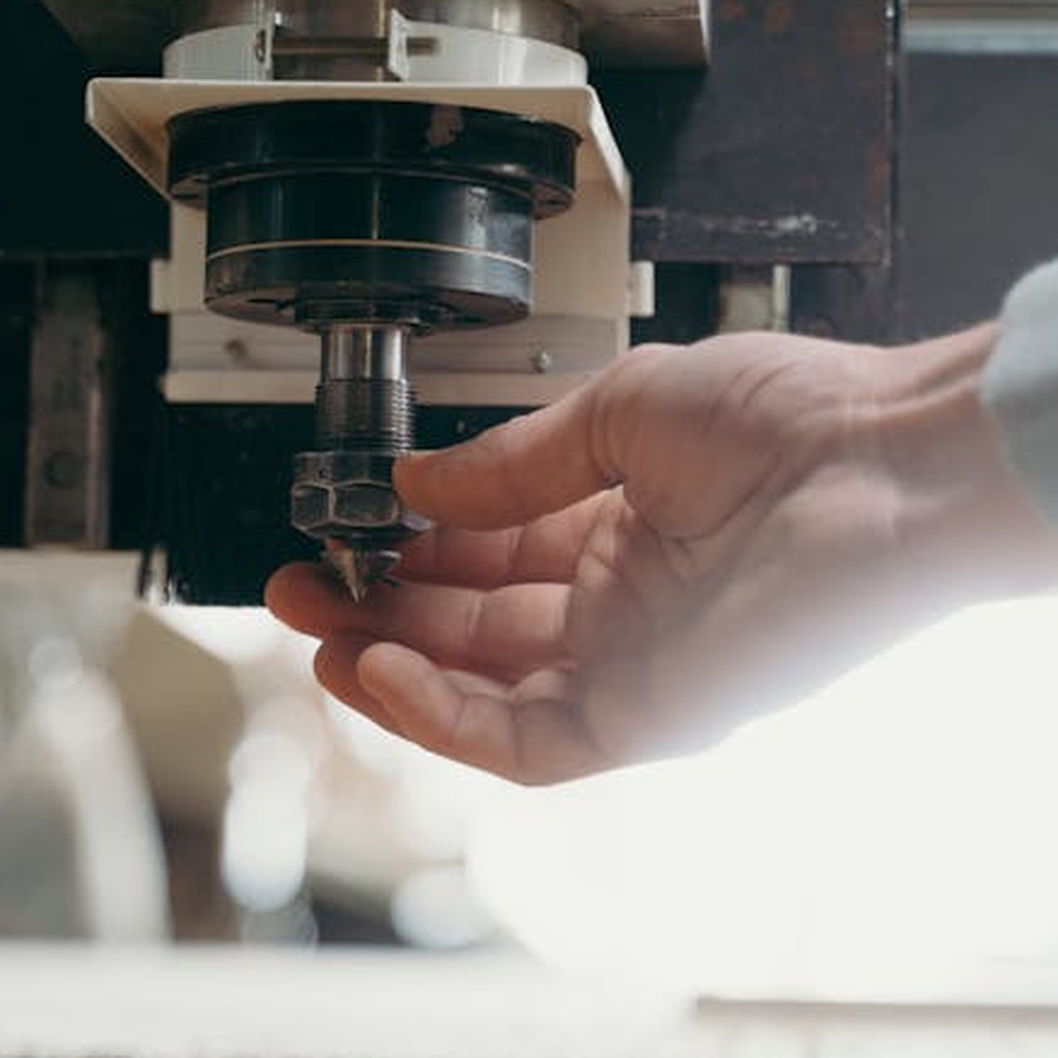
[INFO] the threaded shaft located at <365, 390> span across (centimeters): 2.4
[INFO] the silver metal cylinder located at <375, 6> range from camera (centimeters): 88.0
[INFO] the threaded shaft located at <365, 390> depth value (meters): 0.902
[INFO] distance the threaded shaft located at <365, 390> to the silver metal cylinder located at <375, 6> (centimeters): 9.9
